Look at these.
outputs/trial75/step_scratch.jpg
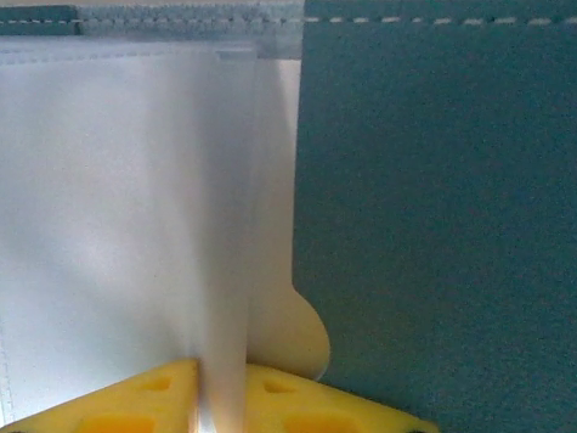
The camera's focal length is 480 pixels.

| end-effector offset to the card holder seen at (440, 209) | right 3 cm, then up 4 cm, then back 1 cm |
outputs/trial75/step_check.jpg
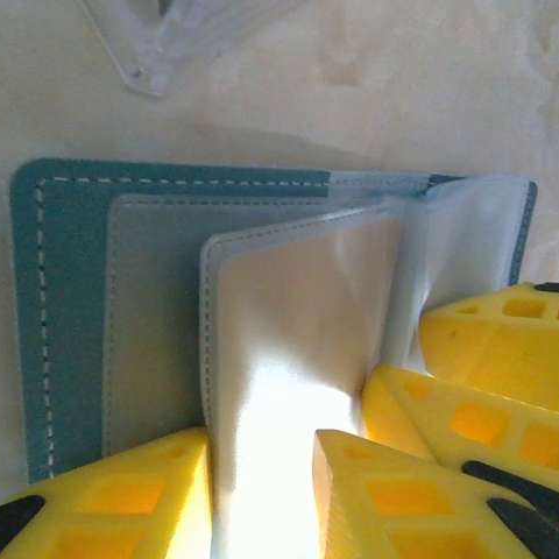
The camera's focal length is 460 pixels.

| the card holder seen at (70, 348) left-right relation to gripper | left |
